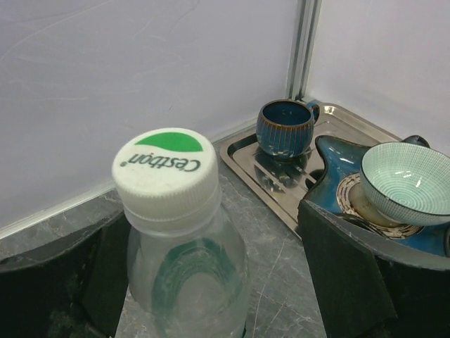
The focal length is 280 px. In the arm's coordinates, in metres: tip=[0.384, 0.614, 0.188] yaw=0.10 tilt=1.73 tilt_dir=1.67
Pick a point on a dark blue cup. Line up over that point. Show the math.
Dark blue cup: pixel (286, 126)
Going straight down, the gripper lands at: (222, 325)
Error right in the picture ≈ 0.089 m
Error up in the picture ≈ 0.222 m
Picture right, in the arm's axes = (cos(yaw), sin(yaw)) = (cos(0.10), sin(0.10)) = (0.995, 0.100)
Picture up, in the arm's axes = (-sin(yaw), cos(yaw)) = (-0.100, 0.995)
Move = error right · picture right + error up · picture up = 0.089 · (0.995, 0.100) + 0.222 · (-0.100, 0.995) = (0.066, 0.230) m
New position = tip + move = (0.384, 0.614) + (0.066, 0.230) = (0.450, 0.844) m
Length of the move = √(0.066² + 0.230²) = 0.239 m
Lined up before moving (within 0.02 m)? 0.239 ≥ 0.02, so no
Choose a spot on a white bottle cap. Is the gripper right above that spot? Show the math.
White bottle cap: pixel (164, 170)
Going straight down, the gripper lands at: (222, 325)
Error right in the picture ≈ -0.015 m
Error up in the picture ≈ -0.042 m, ignoring height (the point only appears above the landing spot because of the viewpoint)
Picture right, in the arm's axes = (cos(yaw), sin(yaw)) = (cos(0.10), sin(0.10)) = (0.995, 0.100)
Picture up, in the arm's axes = (-sin(yaw), cos(yaw)) = (-0.100, 0.995)
Move = error right · picture right + error up · picture up = -0.015 · (0.995, 0.100) + (-0.042) · (-0.100, 0.995) = (-0.011, -0.043) m
New position = tip + move = (0.384, 0.614) + (-0.011, -0.043) = (0.373, 0.571) m
Length of the move = √((-0.011)² + (-0.043)²) = 0.044 m
Lined up (within 0.02 m)? 0.044 ≥ 0.02, so no
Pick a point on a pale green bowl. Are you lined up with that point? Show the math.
Pale green bowl: pixel (405, 176)
Going straight down, the gripper lands at: (222, 325)
Error right in the picture ≈ 0.216 m
Error up in the picture ≈ 0.136 m
Picture right, in the arm's axes = (cos(yaw), sin(yaw)) = (cos(0.10), sin(0.10)) = (0.995, 0.100)
Picture up, in the arm's axes = (-sin(yaw), cos(yaw)) = (-0.100, 0.995)
Move = error right · picture right + error up · picture up = 0.216 · (0.995, 0.100) + 0.136 · (-0.100, 0.995) = (0.201, 0.157) m
New position = tip + move = (0.384, 0.614) + (0.201, 0.157) = (0.585, 0.771) m
Length of the move = √(0.201² + 0.157²) = 0.255 m
Lined up (within 0.02 m)? 0.255 ≥ 0.02, so no
